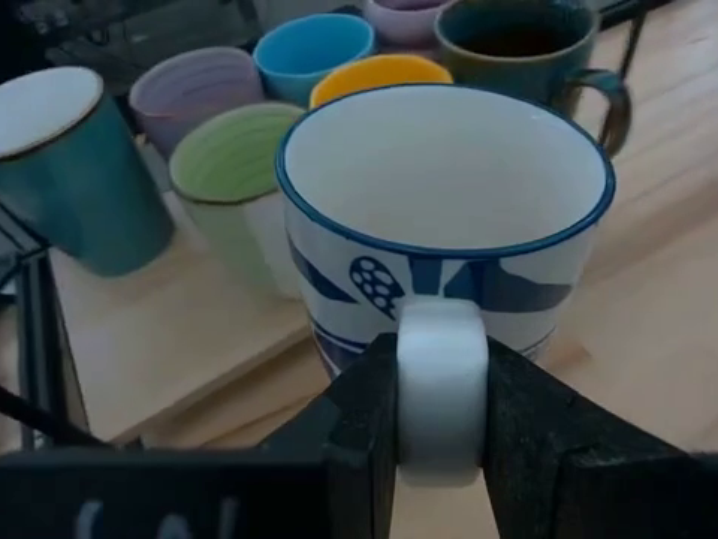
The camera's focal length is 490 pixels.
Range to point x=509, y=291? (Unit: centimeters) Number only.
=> 10.5
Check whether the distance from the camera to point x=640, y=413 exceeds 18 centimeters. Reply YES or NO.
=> YES.
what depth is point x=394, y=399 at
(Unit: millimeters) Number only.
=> 83
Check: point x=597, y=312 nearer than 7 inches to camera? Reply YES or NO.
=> NO.
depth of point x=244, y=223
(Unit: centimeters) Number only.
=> 24.8
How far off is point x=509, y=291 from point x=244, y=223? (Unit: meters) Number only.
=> 0.172
